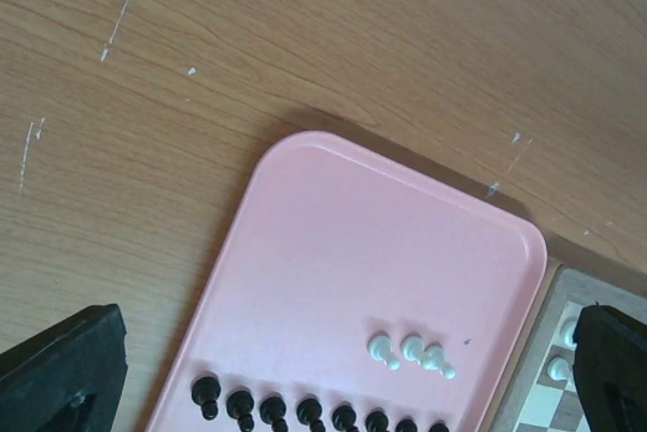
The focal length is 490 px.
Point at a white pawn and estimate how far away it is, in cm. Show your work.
Location: (380, 347)
Edge pixels: (375, 337), (390, 369)
Size in pixels = √((390 − 375)² + (369 − 337)²) = 35 px
Real size ≈ 2.1 cm
Distance = focal length × real size / size in pixels = 490 × 2.1 / 35 = 29.4 cm
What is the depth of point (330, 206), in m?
0.282
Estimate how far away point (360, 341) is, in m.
0.304
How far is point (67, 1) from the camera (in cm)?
21.8
